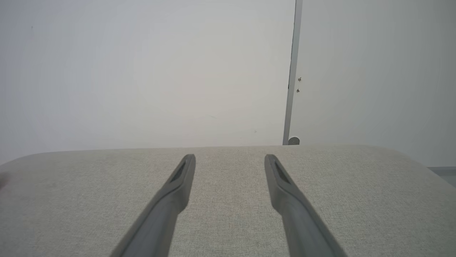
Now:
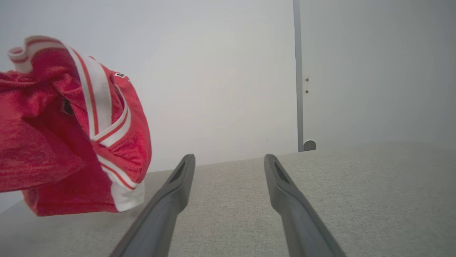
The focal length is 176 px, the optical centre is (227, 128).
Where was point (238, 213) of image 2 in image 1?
[219, 188]
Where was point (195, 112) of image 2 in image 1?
[190, 96]
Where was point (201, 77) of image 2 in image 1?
[199, 63]
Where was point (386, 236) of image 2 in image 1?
[338, 218]
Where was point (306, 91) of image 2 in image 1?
[297, 90]
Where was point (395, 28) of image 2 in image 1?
[387, 42]
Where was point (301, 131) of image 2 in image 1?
[287, 127]
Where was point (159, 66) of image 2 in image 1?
[160, 46]
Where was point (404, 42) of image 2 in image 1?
[394, 56]
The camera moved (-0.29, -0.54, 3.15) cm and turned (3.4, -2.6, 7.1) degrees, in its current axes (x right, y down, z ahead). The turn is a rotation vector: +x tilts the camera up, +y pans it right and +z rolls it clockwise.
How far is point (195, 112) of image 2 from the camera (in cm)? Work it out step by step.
Match in image 1: (190, 96)
Lens distortion: small
Without the rotation = (190, 96) rotated by (-3.4, 2.6, -7.1) degrees = (196, 111)
Parallax in x = 196 - 195 = 1 px, too small to triangulate
Depth: about 55.5 cm
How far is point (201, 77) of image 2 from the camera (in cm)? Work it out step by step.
Match in image 1: (199, 63)
Lens distortion: small
Without the rotation = (199, 63) rotated by (-3.4, 2.6, -7.1) degrees = (201, 78)
Parallax in y = 78 - 77 = 1 px, too small to triangulate
Depth: about 51.5 cm
